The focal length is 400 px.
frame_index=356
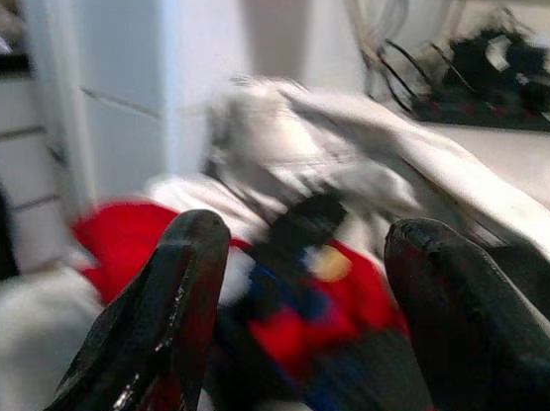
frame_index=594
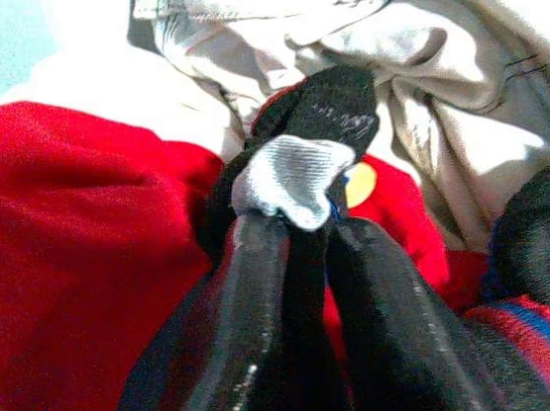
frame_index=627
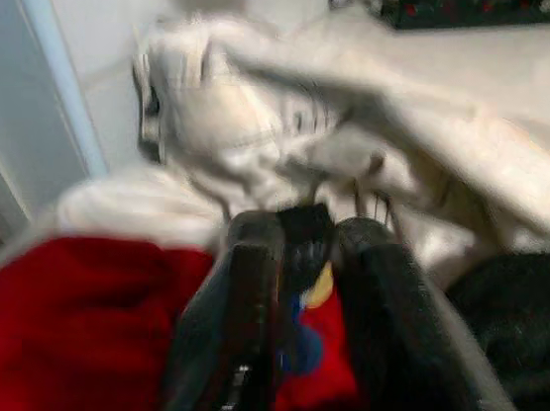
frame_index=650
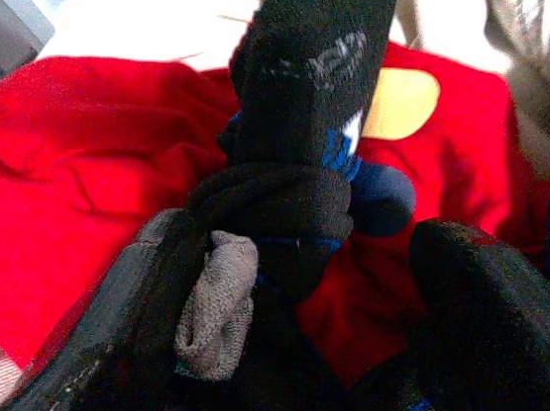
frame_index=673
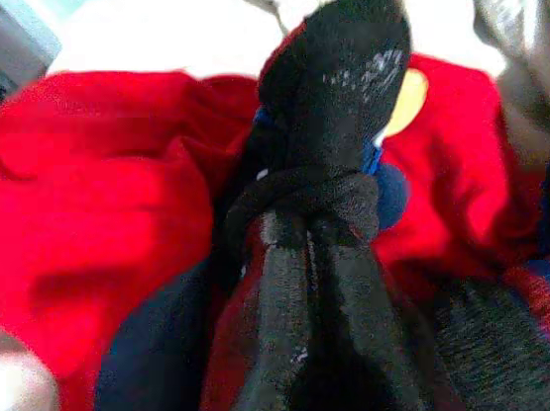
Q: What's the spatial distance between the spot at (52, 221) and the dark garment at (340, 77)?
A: about 0.089 m
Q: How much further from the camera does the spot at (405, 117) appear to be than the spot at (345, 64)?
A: about 0.022 m
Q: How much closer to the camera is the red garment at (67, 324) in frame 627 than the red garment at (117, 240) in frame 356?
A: 0.048 m
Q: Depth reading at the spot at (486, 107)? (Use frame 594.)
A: about 0.156 m
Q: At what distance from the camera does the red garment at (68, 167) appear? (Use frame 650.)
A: about 0.116 m
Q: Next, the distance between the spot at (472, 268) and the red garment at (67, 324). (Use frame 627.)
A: about 0.163 m
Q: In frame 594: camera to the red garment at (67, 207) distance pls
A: about 0.115 m
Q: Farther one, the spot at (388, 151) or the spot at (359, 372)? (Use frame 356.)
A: the spot at (388, 151)
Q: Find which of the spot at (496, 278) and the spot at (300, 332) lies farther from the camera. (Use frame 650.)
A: the spot at (300, 332)
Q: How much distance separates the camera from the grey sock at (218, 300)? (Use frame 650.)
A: about 0.085 m
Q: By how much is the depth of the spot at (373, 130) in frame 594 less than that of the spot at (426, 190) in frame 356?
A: 0.146 m
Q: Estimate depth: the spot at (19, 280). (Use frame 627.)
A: about 0.170 m
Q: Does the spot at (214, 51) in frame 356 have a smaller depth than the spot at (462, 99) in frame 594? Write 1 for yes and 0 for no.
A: 0
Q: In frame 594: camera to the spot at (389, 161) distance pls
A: about 0.204 m
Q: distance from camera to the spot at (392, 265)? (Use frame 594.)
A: about 0.071 m
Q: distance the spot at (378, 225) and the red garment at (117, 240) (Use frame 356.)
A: about 0.172 m
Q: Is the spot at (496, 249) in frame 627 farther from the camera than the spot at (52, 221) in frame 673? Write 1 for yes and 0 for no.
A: 1
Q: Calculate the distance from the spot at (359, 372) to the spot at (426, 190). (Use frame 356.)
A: about 0.131 m
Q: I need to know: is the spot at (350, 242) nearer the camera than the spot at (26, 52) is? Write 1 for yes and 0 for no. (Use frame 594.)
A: 1
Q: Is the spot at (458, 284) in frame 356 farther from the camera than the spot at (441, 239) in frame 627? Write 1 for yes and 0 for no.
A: 0
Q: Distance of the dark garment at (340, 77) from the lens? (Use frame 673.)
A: about 0.104 m
